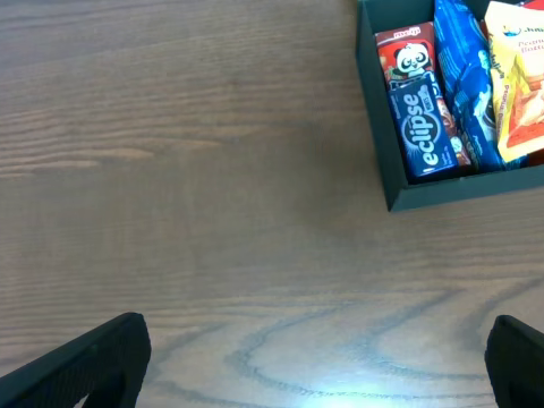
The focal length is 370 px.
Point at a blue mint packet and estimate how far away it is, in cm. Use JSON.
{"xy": [431, 158], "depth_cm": 29.6}
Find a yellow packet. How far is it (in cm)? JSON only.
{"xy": [524, 28], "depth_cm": 28.6}
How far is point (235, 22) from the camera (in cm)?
42.4
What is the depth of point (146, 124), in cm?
40.0
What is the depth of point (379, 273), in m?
0.344
